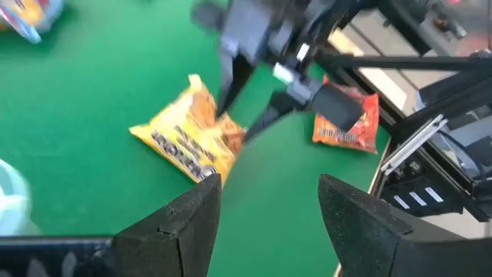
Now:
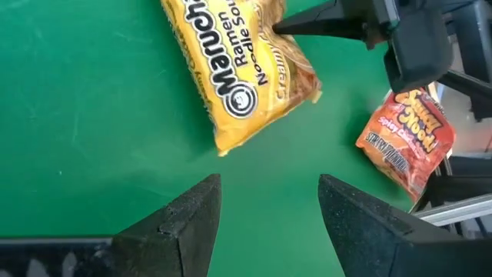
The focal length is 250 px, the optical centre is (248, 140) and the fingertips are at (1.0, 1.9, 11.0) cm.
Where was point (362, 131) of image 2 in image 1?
[313, 131]
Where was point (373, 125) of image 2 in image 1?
[318, 123]
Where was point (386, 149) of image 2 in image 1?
[334, 133]
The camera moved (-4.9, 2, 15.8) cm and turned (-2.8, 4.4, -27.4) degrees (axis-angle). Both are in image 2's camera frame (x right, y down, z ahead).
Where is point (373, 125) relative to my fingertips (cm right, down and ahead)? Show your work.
Match in image 1: (318, 123)
Lens distortion: small
Corrected for the turn = (318, 123) rotated by (2.8, -4.4, 27.4) degrees = (301, 141)
Shift in x = 301 - 373 = -72 px
Pixels from centre = 301 - 248 = 53 px
Depth = (focal length * move right - pixels from centre * move ahead) / shift = (250 * (-4.9) - 53 * 15.8) / (-72) = (-1225 - 837.4) / (-72) = -2062.4 / (-72) = 28.6 cm
Right of the camera ≈ 14.5 cm
Down from the camera ≈ -1.8 cm
From the fingertips = (right, down, depth) - fingertips = (14.5, -1.8, 28.6) - (1.0, 1.9, 11.0) = (13.5, -3.7, 17.6) cm
Between the fingers? no
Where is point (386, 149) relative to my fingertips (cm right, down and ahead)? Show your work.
Match in image 1: (334, 133)
Lens distortion: small
Corrected for the turn = (334, 133) rotated by (2.8, -4.4, 27.4) degrees = (310, 157)
Shift in x = 310 - 386 = -76 px
Pixels from centre = 310 - 248 = 62 px
Depth = (focal length * move right - pixels from centre * move ahead) / shift = (250 * (-4.9) - 62 * 15.8) / (-76) = (-1225 - 979.6) / (-76) = -2204.6 / (-76) = 29.0 cm
Right of the camera ≈ 16.2 cm
Down from the camera ≈ 1.0 cm
From the fingertips = (right, down, depth) - fingertips = (16.2, 1.0, 29.0) - (1.0, 1.9, 11.0) = (15.2, -0.9, 18.0) cm
Between the fingers? no
